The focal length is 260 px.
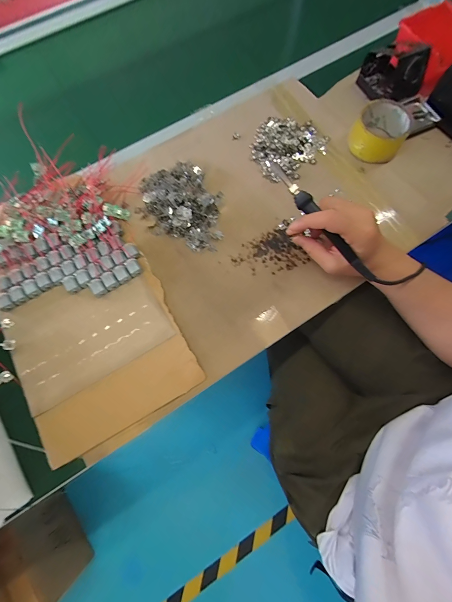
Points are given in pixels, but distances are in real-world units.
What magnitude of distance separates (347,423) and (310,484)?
0.12 m

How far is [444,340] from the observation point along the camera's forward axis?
37.8cm

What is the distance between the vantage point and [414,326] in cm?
39.5

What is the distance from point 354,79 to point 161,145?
389 mm

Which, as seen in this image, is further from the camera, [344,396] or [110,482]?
[110,482]

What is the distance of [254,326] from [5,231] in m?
0.40

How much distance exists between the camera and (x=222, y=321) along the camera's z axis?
379 mm

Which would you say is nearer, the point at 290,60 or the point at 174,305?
the point at 174,305

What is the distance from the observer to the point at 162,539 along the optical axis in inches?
37.68

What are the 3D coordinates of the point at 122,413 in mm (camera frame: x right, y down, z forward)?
(-133, 145, 333)

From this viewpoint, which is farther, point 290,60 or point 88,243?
point 290,60

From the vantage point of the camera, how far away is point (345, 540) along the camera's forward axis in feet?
1.27

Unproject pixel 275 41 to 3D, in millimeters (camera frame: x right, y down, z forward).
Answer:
(192, -996, 994)

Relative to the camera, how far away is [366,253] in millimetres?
330

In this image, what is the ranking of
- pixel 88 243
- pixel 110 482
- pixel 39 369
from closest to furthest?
pixel 39 369 < pixel 88 243 < pixel 110 482

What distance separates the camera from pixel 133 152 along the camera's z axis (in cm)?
45.8

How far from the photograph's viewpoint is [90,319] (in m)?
0.37

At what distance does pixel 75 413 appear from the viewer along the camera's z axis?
33.2cm

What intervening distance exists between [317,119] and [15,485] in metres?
0.72

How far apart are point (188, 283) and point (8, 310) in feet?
0.84

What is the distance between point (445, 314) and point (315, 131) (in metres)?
0.37

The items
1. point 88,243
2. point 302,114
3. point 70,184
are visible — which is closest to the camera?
point 88,243

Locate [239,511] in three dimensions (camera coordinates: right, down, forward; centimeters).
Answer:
(5.0, 79.2, 97.2)
